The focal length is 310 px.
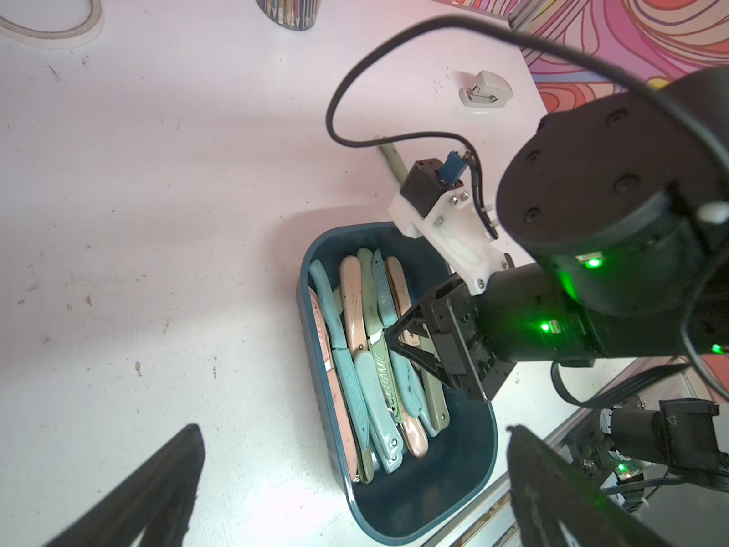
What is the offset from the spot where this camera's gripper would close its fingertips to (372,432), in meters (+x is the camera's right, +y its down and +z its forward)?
(0.011, 0.094, 0.200)

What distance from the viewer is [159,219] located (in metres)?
0.265

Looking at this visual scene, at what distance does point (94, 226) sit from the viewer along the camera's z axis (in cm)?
24.1

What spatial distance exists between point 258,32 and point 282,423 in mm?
419

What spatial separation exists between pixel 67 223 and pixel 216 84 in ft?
0.643

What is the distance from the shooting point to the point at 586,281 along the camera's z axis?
0.118 m

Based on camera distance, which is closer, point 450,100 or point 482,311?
point 482,311

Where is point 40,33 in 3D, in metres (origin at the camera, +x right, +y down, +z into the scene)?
(-0.283, -0.196, 0.250)

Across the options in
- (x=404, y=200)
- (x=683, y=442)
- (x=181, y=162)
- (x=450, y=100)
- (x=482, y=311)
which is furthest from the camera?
(x=450, y=100)

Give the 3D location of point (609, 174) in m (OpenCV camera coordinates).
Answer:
(0.077, -0.029, 0.099)

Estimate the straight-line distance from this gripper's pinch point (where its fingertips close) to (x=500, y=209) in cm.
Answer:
9.5

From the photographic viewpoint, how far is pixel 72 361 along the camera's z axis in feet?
0.708

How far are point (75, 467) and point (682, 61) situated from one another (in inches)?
36.57

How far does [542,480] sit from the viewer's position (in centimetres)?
7.9

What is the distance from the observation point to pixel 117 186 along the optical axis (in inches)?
10.09

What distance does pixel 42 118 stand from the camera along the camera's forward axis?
242mm

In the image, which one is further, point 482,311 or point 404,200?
point 404,200

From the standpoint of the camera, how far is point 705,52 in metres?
0.513

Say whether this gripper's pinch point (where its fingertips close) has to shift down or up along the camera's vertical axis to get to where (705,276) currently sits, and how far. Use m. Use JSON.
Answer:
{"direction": "up", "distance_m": 0.048}

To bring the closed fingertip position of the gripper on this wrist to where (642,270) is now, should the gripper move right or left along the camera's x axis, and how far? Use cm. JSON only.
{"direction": "right", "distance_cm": 9.7}

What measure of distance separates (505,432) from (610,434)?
0.600 ft

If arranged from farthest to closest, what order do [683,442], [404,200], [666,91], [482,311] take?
[683,442], [404,200], [482,311], [666,91]

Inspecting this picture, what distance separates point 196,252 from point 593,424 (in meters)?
0.551

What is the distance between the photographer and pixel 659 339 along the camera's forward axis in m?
0.142

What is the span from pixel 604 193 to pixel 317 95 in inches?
14.47

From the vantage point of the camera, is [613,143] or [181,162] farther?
[181,162]

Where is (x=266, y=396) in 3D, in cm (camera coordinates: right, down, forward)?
(-8.8, 10.3, 27.1)
